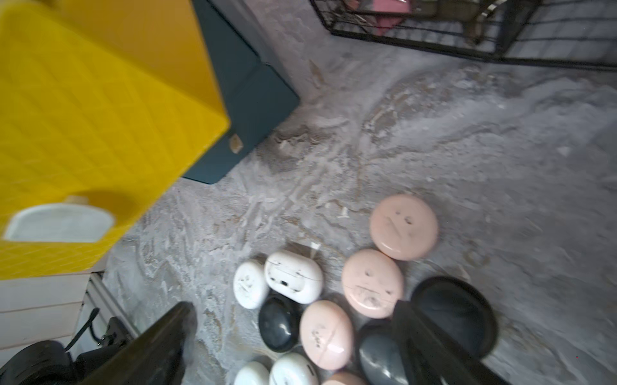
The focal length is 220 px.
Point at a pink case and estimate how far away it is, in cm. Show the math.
Pixel: (371, 277)
Endpoints: (355, 309), (388, 257)
Apparent size = √((388 - 355)² + (309 - 257)²) = 62 px
Physical size ≈ 4.9 cm
Depth = focal length × physical size / apparent size = 220 × 4.9 / 62 = 17.4 cm
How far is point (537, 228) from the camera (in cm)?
14.2
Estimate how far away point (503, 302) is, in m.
0.144
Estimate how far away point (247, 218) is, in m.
0.297
